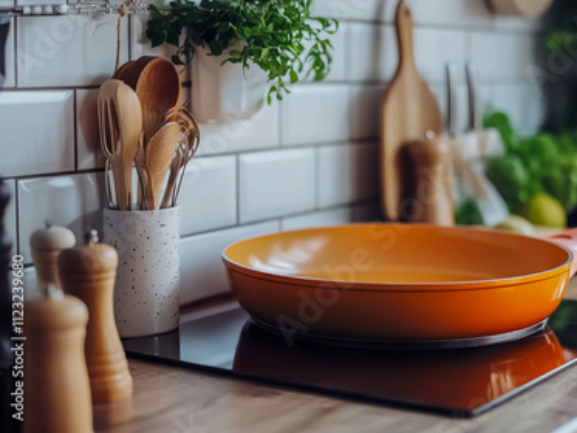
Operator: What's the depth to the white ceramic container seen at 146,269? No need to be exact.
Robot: 1.5 m
